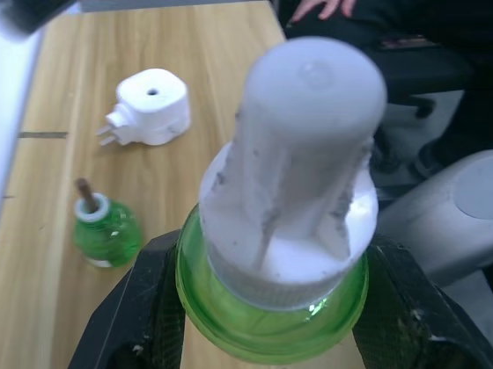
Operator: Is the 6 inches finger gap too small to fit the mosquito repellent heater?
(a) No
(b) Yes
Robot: a
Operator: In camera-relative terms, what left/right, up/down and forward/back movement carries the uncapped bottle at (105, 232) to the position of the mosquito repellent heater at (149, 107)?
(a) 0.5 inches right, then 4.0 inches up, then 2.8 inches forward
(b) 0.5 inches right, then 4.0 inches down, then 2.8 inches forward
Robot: a
